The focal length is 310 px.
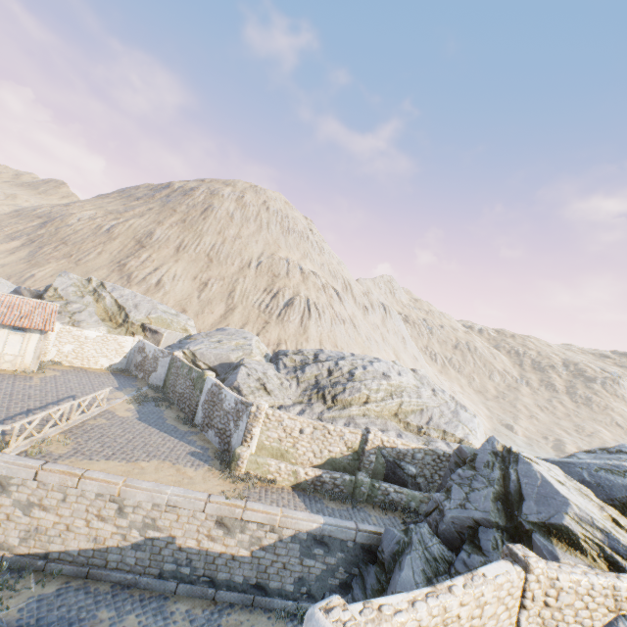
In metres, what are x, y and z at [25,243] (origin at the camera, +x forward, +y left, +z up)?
(57.34, 52.59, 12.81)

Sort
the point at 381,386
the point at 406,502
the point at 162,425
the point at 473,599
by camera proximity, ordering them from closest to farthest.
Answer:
the point at 473,599
the point at 406,502
the point at 162,425
the point at 381,386

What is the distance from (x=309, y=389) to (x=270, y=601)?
12266 millimetres

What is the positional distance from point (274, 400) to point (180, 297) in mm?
38150

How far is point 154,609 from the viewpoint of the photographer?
10680mm

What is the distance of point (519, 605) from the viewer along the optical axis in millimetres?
7246

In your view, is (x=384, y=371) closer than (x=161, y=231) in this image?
Yes

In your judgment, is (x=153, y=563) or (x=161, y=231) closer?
(x=153, y=563)

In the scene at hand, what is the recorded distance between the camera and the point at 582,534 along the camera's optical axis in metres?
9.62

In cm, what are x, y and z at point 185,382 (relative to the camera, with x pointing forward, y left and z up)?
(2172, 886, -478)

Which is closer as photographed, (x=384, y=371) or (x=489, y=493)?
(x=489, y=493)

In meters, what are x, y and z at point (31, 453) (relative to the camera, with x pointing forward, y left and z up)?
(11.88, 10.67, -5.29)

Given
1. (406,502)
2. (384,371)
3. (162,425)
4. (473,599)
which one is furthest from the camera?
(384,371)

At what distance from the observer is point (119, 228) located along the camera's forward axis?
63500 mm

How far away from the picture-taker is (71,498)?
11.3 metres

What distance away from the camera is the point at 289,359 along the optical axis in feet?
90.1

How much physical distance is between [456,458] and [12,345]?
89.7 feet

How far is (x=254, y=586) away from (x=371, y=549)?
474 cm

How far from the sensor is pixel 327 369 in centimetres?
2533

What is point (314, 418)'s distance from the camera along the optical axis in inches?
762

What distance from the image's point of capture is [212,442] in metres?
17.3

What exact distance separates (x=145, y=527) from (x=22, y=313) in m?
18.1

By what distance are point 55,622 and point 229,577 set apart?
5.25 metres
